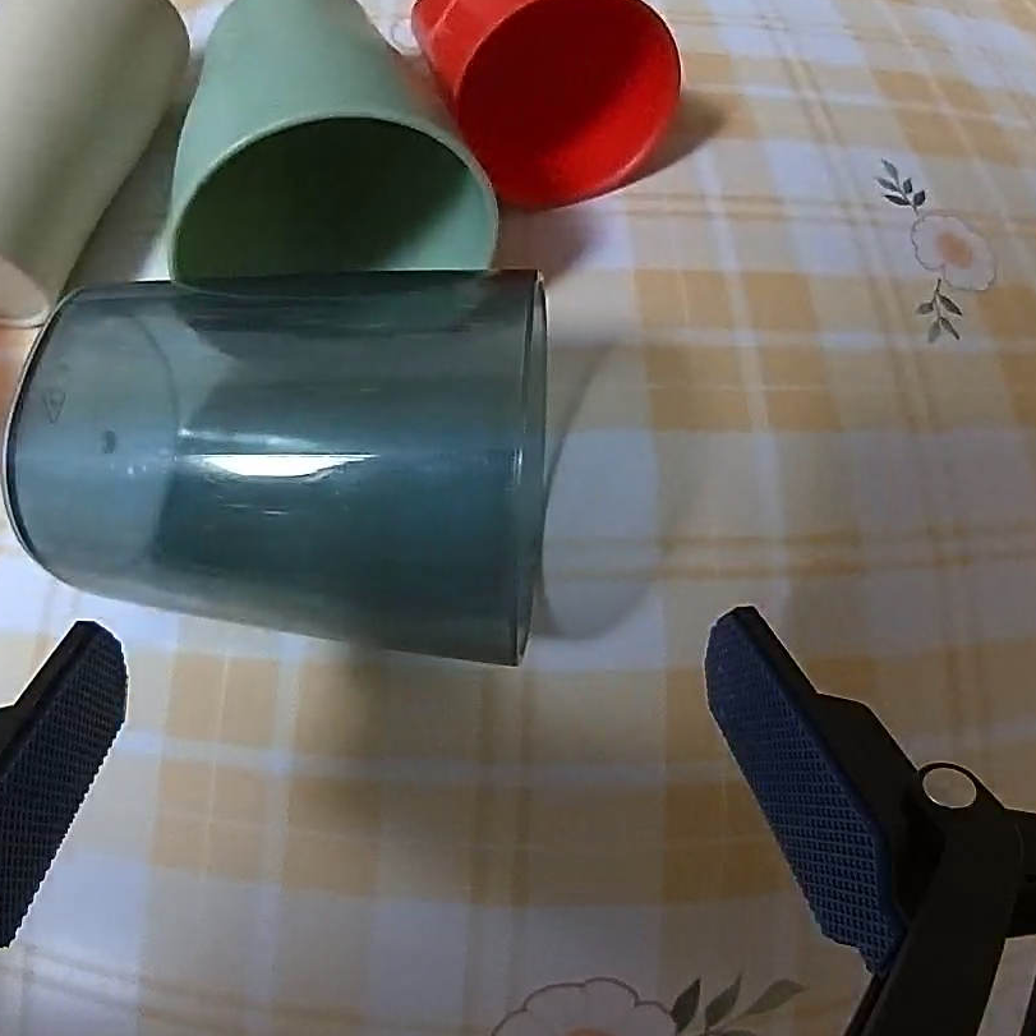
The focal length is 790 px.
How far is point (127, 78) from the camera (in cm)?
21.3
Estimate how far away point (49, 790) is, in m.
0.08
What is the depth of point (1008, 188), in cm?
20.5
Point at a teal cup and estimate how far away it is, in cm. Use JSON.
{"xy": [282, 454], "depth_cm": 11.8}
